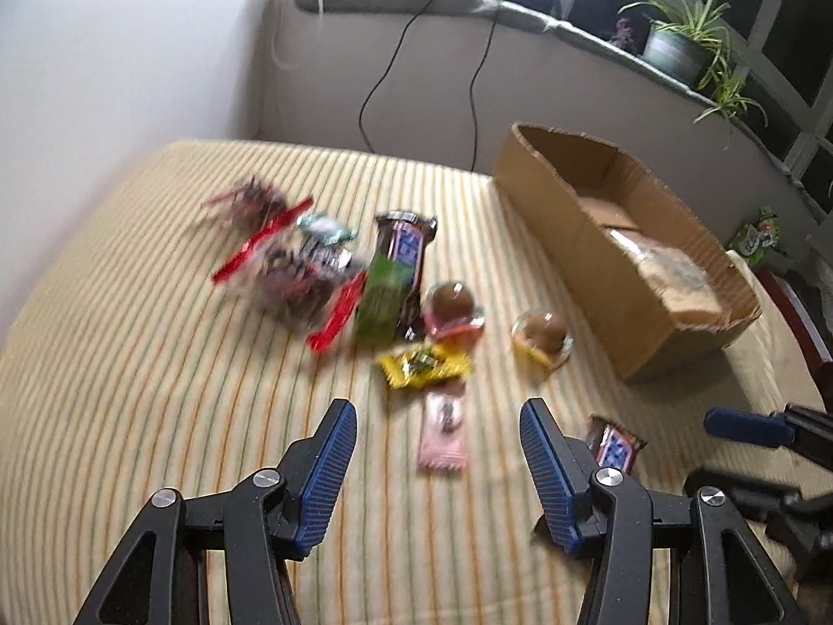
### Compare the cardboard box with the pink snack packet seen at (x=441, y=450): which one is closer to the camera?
pink snack packet

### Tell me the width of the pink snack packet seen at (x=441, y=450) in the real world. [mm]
21

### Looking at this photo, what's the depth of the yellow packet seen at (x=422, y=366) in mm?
187

